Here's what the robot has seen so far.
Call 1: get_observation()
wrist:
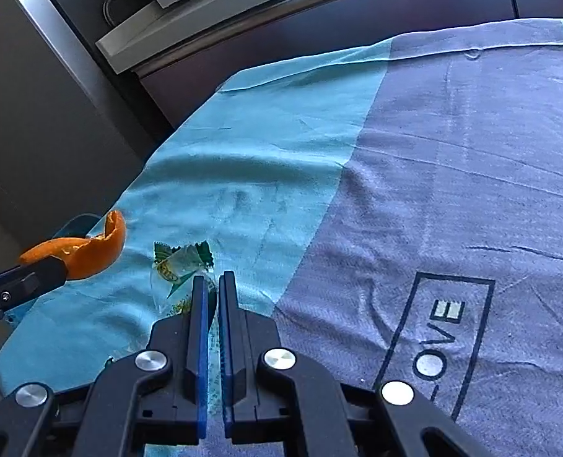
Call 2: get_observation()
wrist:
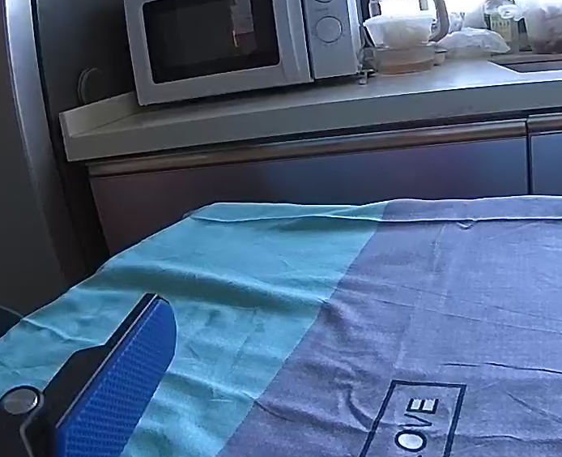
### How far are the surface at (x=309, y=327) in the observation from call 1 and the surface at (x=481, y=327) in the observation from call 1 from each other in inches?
3.2

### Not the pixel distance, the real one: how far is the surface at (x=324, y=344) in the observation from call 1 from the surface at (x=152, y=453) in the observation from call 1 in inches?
4.0

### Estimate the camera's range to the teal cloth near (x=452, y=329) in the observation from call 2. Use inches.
11.2

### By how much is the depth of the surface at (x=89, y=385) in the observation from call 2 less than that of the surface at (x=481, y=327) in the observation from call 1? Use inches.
2.3

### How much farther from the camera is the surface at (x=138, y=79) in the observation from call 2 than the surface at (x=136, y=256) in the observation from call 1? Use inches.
26.4

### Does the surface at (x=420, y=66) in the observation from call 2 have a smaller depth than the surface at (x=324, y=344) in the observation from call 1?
no

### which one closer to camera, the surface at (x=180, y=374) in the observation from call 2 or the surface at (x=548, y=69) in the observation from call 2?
surface at (x=180, y=374) in the observation from call 2

